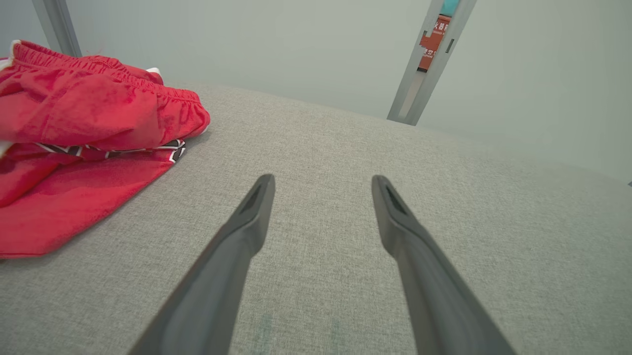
farther one between the spot at pixel <234, 148> and the spot at pixel <141, 262>: The spot at pixel <234, 148>.
the garment at pixel <84, 137> range from camera: 6.9 in.
camera range to the spot at pixel <275, 252>: 7.7 in.
distance from camera to the spot at pixel <138, 259>: 6.9 in.
